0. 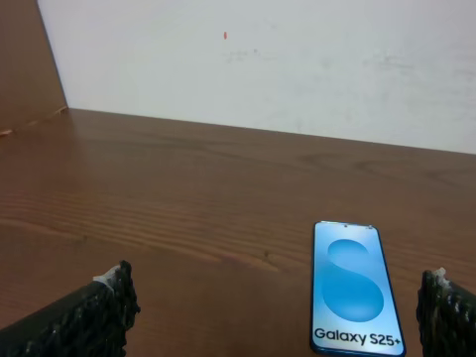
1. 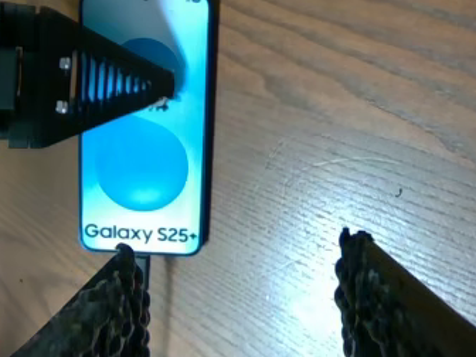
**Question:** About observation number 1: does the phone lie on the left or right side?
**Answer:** left

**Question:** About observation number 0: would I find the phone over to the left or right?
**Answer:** right

